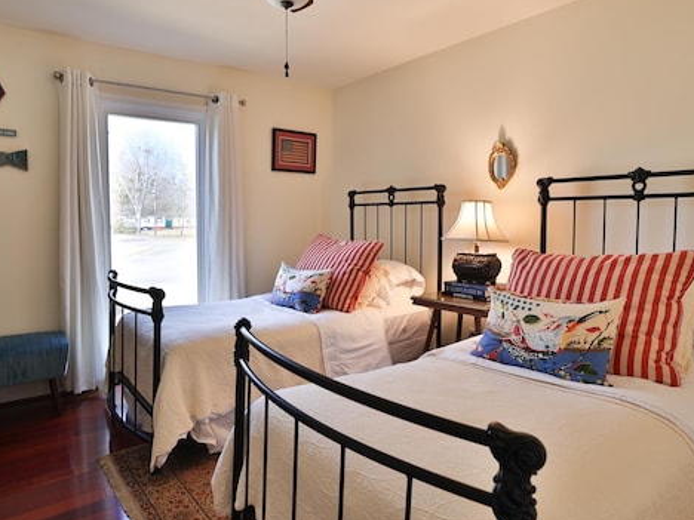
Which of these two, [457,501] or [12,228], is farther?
[12,228]

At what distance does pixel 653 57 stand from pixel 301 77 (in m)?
2.52

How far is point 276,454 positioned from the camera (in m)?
1.31

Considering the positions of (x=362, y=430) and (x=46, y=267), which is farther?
(x=46, y=267)

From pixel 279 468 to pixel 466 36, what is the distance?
289 cm

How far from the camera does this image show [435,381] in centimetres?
166

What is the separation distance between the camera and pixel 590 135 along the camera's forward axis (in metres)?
2.63

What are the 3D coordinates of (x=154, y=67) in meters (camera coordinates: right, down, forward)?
(-1.42, -1.42, 3.35)

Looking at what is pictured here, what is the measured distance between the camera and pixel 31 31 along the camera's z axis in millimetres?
2870

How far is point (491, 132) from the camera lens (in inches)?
121

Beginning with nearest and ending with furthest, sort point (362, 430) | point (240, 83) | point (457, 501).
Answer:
point (457, 501) < point (362, 430) < point (240, 83)

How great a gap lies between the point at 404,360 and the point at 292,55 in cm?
231

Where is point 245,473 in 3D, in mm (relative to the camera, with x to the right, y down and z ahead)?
(-318, 663, 1436)

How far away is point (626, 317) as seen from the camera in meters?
1.80

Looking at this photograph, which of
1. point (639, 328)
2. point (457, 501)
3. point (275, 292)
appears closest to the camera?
point (457, 501)

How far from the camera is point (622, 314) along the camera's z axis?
1.81 meters

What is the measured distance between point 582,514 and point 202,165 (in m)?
3.38

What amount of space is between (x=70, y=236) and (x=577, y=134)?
315 cm

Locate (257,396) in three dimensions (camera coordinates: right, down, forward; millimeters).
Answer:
(-405, 609, 2068)

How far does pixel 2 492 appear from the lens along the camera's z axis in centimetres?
199

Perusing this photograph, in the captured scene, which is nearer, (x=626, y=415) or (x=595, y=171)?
(x=626, y=415)

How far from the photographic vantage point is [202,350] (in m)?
2.21

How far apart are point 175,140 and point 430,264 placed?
2.19 m
